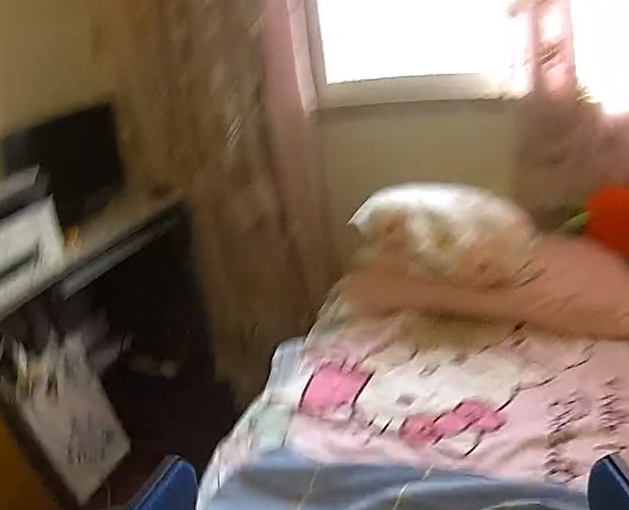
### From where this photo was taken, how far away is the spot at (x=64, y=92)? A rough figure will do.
1.5 meters

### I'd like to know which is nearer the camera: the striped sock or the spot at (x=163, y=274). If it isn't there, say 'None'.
None

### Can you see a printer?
Yes

